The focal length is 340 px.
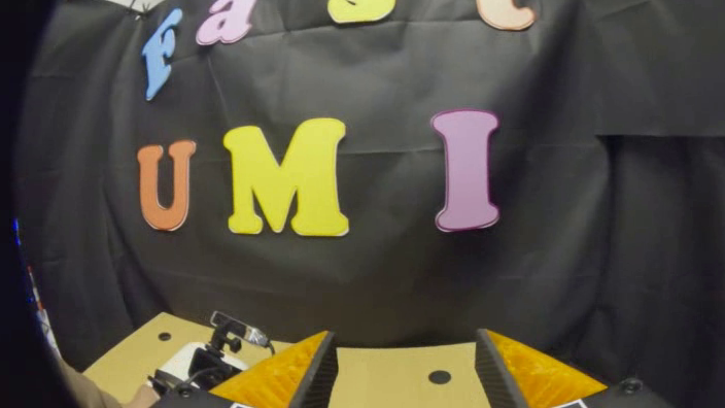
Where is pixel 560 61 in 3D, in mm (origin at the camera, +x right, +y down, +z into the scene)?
(520, -450, 725)

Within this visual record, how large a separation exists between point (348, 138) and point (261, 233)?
35.8cm

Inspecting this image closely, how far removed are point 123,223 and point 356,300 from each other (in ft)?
2.885

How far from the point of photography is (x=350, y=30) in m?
0.766

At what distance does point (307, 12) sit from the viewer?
776mm

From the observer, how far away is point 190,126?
2.899 feet

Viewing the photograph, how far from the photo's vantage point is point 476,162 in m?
0.766

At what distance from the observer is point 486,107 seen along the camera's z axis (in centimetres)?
74.5

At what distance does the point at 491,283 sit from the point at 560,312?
258 mm

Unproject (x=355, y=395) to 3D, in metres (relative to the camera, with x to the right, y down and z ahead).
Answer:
(-0.028, 0.499, 0.667)

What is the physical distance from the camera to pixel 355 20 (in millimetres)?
764

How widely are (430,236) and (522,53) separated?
58.7 cm

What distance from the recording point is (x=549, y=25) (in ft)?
2.282

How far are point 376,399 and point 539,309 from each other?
1.696 feet

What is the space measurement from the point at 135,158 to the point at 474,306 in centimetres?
117.8

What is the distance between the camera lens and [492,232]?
0.796 m

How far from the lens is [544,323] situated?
0.806 m

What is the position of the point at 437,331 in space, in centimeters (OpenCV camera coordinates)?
(19.9, 39.4, 84.9)
